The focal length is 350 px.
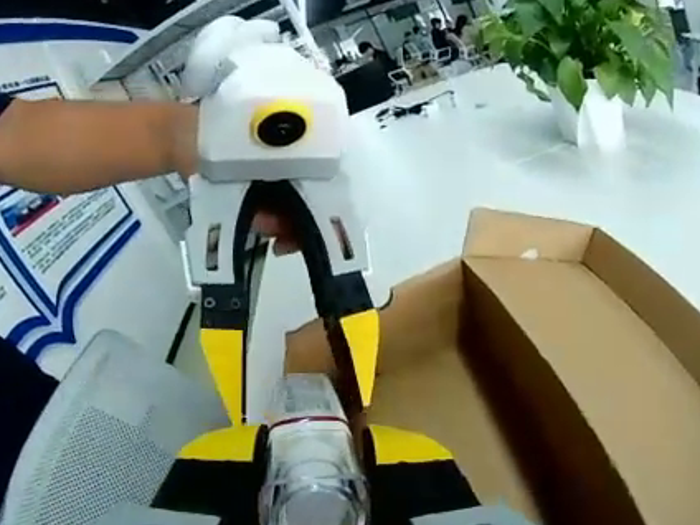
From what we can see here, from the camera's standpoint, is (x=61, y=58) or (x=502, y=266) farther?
(x=61, y=58)

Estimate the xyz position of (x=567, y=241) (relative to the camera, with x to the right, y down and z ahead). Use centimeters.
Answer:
(20.0, -2.0, 27.4)

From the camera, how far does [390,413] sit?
269 mm

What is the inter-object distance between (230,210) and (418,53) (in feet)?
20.92

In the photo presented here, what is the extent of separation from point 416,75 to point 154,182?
4.36 m

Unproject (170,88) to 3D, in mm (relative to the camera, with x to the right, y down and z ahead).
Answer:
(-1697, -1734, 2762)

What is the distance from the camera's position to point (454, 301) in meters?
0.27

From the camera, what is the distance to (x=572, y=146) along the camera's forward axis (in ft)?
1.70

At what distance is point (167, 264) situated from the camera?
2.07 meters

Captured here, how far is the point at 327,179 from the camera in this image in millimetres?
191

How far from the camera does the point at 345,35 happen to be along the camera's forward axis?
5385 millimetres

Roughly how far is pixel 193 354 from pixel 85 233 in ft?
3.04

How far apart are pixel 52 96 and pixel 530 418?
7.926 ft

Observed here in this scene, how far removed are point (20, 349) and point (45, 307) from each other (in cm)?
24.3

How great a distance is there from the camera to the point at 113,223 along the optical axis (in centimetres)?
165.8

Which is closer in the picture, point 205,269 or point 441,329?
point 205,269

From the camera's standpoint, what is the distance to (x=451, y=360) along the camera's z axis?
0.29 meters

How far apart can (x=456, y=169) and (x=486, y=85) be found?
80.1cm

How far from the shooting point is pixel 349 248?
0.605ft

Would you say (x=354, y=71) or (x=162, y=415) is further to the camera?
(x=354, y=71)

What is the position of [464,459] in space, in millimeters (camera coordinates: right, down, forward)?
(86, 139, 211)

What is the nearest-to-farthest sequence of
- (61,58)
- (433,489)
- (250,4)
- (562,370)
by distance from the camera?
(433,489), (562,370), (61,58), (250,4)

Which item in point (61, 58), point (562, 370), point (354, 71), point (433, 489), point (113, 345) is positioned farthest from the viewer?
point (354, 71)
